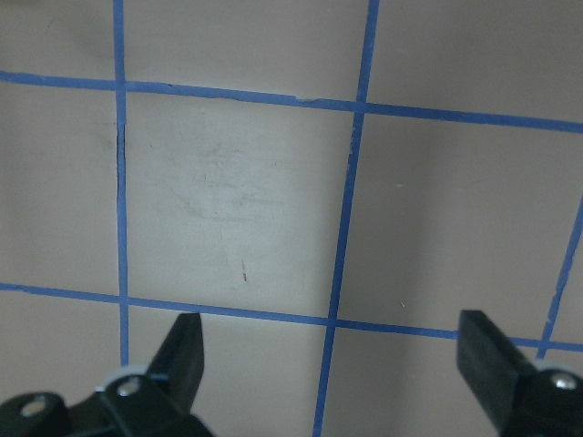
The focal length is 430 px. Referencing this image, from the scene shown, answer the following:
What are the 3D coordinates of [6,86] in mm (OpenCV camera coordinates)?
(-294, -132, 427)

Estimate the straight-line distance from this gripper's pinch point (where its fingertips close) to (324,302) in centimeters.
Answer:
32.2

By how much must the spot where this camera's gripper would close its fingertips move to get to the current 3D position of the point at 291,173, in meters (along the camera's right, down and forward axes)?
(-0.020, -0.084, 0.279)

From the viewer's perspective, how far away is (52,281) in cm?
48.4

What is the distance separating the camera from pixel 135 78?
0.420m

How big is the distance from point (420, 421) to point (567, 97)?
0.391 m

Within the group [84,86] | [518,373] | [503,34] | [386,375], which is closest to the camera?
[518,373]

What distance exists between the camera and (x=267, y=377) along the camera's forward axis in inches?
19.90

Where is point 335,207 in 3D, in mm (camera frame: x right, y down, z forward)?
(38, -10, 445)

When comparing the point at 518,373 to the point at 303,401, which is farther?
the point at 303,401

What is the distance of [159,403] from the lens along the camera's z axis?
0.092 meters

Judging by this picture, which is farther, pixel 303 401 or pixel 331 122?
pixel 303 401

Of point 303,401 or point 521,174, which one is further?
point 303,401

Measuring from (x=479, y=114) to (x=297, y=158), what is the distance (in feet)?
0.598

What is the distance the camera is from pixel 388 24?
39.5cm

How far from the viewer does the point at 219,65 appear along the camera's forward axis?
0.412 m

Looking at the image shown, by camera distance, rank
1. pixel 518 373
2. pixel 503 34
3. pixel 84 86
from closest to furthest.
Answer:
pixel 518 373
pixel 503 34
pixel 84 86

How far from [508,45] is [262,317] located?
1.220 ft

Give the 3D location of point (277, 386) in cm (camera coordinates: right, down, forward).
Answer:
(-2.6, 20.2, 50.8)

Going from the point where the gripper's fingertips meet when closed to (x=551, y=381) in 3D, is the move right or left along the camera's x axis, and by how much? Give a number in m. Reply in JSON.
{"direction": "right", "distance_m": 0.047}

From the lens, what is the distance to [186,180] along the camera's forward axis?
44.5 cm

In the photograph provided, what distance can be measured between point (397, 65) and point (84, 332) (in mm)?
456

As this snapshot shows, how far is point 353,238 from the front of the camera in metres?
0.453

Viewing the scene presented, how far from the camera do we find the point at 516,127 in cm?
41.4

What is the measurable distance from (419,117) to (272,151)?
148 millimetres

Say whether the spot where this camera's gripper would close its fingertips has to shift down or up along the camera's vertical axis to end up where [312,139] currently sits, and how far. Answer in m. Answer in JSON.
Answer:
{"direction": "up", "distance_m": 0.116}

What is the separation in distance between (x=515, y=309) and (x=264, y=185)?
305 mm
